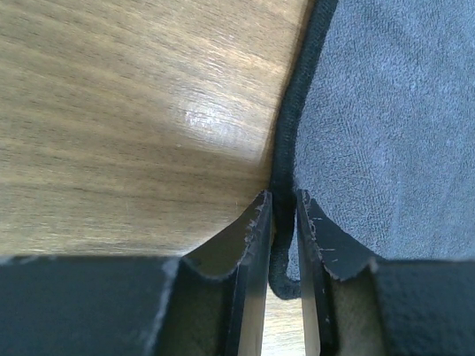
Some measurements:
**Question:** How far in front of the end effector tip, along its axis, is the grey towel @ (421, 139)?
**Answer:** 4.5 cm

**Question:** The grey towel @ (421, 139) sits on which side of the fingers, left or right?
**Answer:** Right

